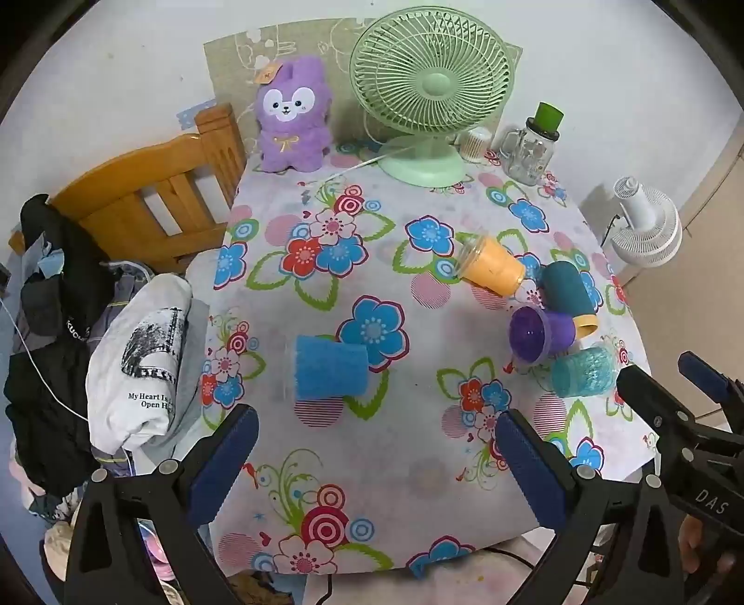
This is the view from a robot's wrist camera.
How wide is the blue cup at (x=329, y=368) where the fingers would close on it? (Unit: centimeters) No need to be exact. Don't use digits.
Seven centimetres
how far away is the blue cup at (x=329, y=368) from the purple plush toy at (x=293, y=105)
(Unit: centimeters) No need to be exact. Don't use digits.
Forty-three centimetres
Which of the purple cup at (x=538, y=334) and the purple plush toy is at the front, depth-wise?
The purple cup
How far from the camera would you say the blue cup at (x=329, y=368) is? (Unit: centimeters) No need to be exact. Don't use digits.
Twenty-seven centimetres
